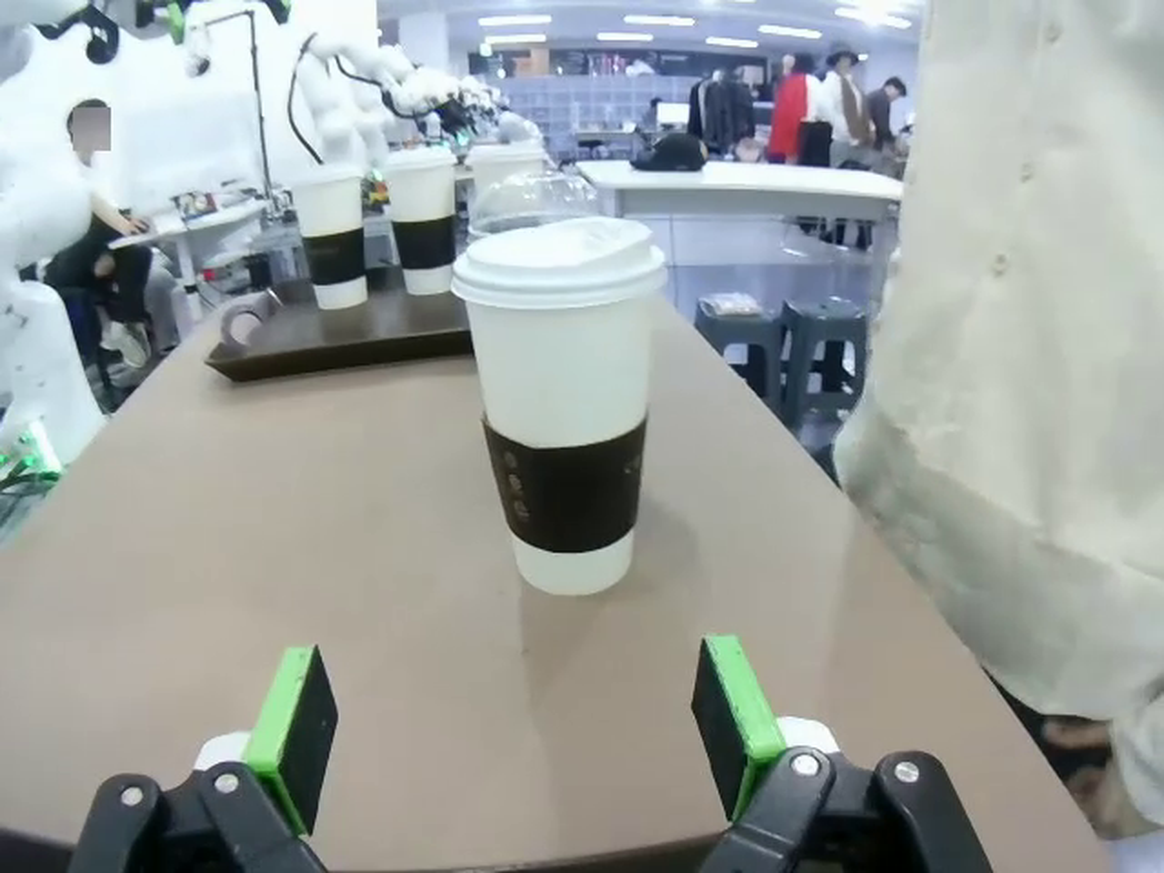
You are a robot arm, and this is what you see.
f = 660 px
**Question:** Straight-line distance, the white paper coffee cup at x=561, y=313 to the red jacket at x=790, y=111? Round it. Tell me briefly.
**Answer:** About 218in.

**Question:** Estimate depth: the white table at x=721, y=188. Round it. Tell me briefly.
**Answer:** 71in, roughly.

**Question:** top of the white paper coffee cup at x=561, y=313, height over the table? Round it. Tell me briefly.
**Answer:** Its top is 7in up.

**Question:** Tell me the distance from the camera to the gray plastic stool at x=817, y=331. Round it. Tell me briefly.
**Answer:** About 85in from the camera.

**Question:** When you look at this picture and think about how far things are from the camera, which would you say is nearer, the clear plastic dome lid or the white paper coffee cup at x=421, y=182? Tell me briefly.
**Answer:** It's the clear plastic dome lid.

